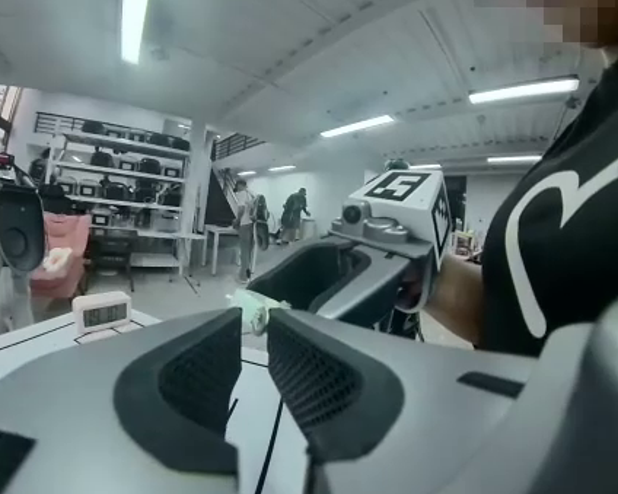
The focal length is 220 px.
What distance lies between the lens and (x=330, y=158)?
5311 mm

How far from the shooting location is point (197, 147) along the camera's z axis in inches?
121.10

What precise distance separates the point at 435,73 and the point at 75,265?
427.7 cm

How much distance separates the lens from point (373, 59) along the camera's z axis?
6.372 ft

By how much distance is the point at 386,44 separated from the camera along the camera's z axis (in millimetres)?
1696

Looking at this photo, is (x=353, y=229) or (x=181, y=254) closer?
(x=353, y=229)

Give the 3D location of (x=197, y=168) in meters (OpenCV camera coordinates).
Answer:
(-1.793, -1.267, 3.112)

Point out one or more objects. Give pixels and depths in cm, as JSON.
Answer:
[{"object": "small digital clock", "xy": [104, 309], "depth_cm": 36.9}, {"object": "tape measure", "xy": [258, 309], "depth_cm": 12.5}]

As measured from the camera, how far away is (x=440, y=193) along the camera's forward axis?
0.20 m

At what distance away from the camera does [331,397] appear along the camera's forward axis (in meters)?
0.08

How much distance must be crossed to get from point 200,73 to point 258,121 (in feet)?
5.27

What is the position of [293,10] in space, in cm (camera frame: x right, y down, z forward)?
(0.8, -204.1, 128.7)

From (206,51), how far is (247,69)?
22.89 inches

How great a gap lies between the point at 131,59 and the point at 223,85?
143.9 cm

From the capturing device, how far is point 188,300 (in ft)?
7.59

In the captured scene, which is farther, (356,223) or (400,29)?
(400,29)

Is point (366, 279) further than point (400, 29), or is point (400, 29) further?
point (400, 29)

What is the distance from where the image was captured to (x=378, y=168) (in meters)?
4.94
